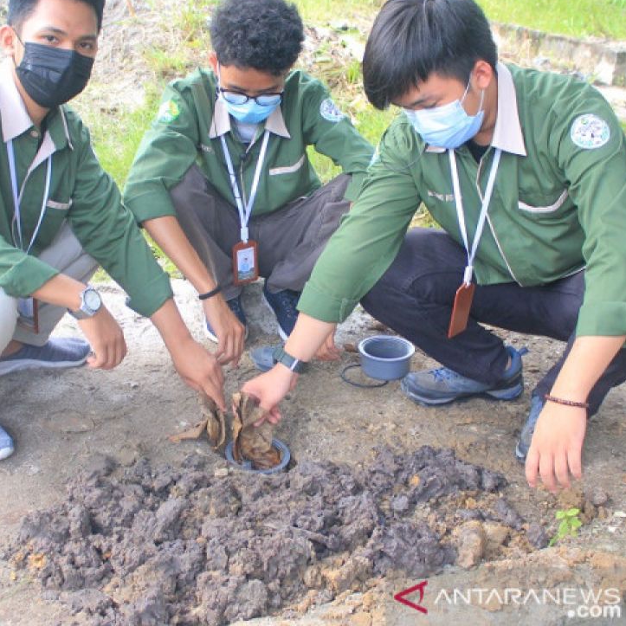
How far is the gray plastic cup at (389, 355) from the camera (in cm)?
327.9
